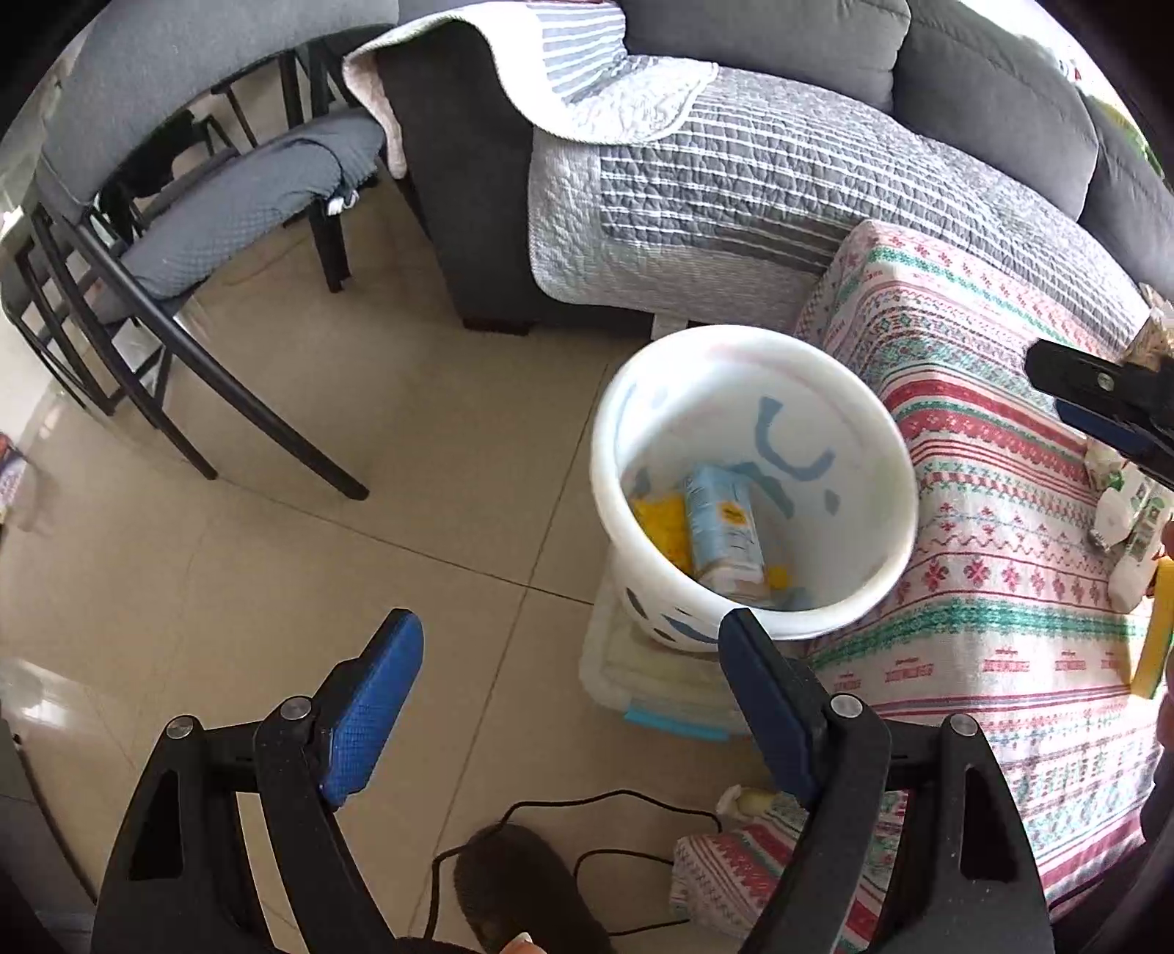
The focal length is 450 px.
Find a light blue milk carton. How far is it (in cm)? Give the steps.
Pixel: (723, 525)
Endpoints: (689, 542), (756, 529)
Size in pixels = sqrt((756 - 689)^2 + (542 - 529)^2) = 68 px
Real size: about 5.2 cm
Distance = focal length * real size / size in pixels = 450 * 5.2 / 68 = 34.4 cm
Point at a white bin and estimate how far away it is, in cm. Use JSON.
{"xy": [756, 353], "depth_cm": 26.2}
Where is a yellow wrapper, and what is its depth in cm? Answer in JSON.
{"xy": [661, 525], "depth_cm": 36.7}
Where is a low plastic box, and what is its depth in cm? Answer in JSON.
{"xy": [654, 683], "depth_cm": 33.4}
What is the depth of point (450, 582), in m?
0.517
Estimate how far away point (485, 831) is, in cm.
37.4
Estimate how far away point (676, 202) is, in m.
0.398
